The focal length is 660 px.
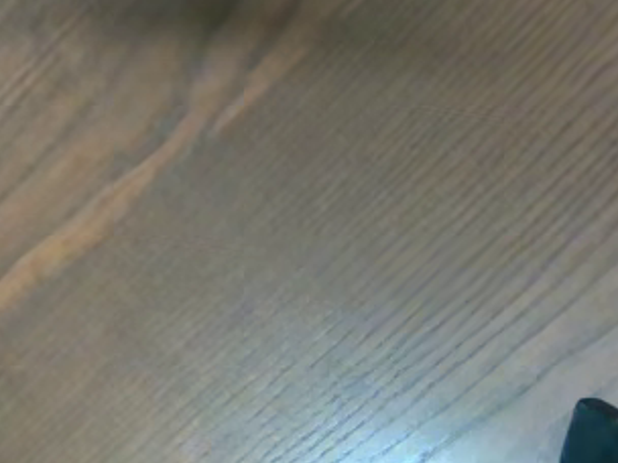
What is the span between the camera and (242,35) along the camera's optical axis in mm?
288

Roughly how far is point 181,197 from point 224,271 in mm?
38

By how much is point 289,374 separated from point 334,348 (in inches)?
0.89

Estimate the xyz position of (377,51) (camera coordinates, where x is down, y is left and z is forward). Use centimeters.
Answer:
(-7.7, -2.8, 28.2)

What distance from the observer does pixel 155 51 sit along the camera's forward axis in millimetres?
292

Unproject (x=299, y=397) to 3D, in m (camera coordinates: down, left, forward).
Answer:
(0.071, 0.005, 0.287)

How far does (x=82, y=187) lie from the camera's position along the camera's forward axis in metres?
0.296

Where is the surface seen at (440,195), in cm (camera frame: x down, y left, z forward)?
(-1.5, -5.4, 28.1)

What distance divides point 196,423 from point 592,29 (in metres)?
0.234

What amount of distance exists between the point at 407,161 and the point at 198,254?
0.099 meters

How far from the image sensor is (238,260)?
0.289 m

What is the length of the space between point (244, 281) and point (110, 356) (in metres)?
0.072

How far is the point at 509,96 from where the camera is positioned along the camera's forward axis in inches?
10.91

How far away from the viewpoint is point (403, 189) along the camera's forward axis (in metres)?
0.282

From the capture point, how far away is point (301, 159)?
286mm

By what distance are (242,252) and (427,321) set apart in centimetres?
8.3

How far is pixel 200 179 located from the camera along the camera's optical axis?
0.291 metres

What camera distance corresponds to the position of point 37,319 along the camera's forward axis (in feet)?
0.981
